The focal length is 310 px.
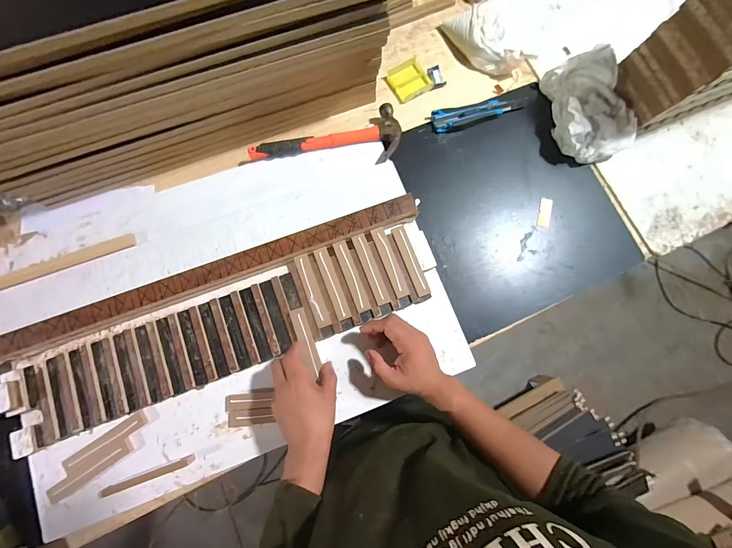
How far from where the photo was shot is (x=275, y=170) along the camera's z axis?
0.519 meters

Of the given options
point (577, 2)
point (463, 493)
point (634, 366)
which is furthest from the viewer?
point (634, 366)

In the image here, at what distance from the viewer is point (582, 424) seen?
0.969 m

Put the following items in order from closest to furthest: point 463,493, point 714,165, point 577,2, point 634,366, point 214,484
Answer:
point 463,493
point 714,165
point 577,2
point 214,484
point 634,366

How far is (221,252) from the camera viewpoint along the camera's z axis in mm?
474

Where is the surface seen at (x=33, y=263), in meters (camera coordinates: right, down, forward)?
(-0.503, -0.017, 0.474)

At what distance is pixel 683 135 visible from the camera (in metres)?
0.565

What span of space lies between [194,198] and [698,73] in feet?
2.518

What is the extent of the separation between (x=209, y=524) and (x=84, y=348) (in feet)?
3.396

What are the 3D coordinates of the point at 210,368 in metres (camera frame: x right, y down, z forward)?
(-0.220, 0.133, 0.443)

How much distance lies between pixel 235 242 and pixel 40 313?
288mm

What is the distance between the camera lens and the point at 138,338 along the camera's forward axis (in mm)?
449

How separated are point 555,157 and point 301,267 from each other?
488 millimetres

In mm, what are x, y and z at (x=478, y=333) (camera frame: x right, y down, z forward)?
(181, 95, 504)

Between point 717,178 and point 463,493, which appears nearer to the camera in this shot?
point 463,493

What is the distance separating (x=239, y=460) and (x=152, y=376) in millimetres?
170

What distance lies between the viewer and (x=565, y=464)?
330mm

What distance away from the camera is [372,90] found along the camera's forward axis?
54.2cm

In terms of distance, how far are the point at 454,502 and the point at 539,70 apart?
0.701 meters

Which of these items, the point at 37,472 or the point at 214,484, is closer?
the point at 37,472

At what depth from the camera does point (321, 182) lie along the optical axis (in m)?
0.511

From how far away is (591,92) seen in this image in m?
0.517

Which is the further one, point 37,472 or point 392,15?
point 392,15
